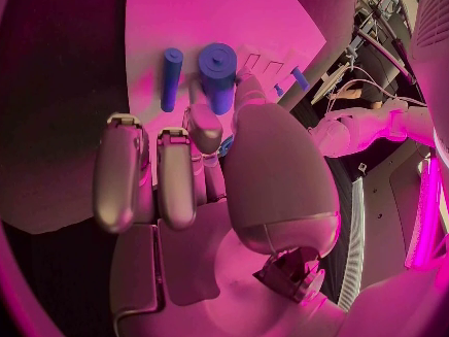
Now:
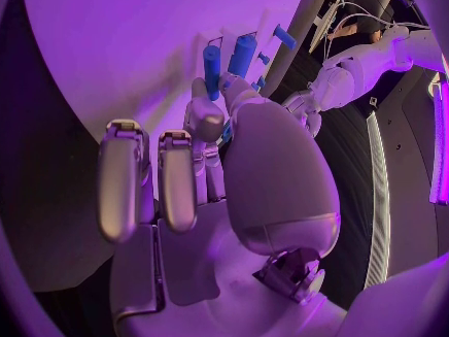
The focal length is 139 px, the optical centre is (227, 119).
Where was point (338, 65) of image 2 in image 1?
[338, 119]
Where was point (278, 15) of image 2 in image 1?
[298, 58]
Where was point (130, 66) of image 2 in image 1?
[188, 39]
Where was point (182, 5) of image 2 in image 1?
[241, 15]
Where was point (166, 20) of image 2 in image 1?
[227, 19]
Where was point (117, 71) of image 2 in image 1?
[177, 37]
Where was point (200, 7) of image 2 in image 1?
[251, 24]
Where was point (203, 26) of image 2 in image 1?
[247, 40]
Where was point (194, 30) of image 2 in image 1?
[240, 39]
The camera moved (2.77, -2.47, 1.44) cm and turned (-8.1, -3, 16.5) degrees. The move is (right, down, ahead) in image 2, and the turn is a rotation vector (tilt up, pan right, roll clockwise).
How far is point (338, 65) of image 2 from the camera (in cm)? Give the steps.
In image 1: (338, 119)
Lens distortion: too large to triangulate
Estimated depth: about 30.9 cm
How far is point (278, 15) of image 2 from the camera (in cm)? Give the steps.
In image 1: (298, 58)
Lens distortion: too large to triangulate
Estimated depth: about 21.0 cm
